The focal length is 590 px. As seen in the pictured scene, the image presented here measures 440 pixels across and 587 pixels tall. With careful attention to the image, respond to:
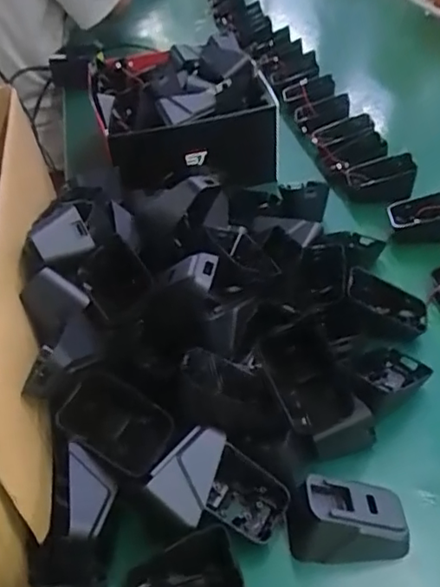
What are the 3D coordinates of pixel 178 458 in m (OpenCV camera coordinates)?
(-0.025, 0.099, 0.349)

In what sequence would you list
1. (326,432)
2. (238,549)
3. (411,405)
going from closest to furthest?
(238,549), (326,432), (411,405)

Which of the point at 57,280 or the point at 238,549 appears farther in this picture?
the point at 57,280

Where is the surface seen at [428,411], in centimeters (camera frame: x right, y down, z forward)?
(14.8, 8.5, 43.6)

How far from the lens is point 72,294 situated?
0.41 meters

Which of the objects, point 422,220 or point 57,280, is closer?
point 57,280

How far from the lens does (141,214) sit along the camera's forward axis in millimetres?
471

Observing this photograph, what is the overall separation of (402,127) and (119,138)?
0.83 m

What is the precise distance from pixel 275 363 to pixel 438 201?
0.989ft

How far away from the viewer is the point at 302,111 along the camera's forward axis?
0.83 meters

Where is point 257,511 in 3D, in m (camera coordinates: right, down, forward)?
(0.024, 0.140, 0.378)

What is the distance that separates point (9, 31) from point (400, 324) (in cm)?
93.4

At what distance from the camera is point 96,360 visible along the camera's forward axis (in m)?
0.37

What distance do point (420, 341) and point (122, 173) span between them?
0.35 metres

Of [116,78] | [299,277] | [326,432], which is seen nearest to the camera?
[326,432]

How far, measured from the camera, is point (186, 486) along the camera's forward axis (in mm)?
348

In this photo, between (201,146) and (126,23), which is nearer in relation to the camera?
(201,146)

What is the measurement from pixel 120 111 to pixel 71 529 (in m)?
0.48

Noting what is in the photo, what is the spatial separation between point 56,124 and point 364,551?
3.483 ft

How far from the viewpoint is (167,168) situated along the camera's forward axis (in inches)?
25.60

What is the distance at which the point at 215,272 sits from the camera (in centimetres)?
41.2

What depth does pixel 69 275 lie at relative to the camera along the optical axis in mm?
420

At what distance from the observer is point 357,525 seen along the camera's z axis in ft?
1.12
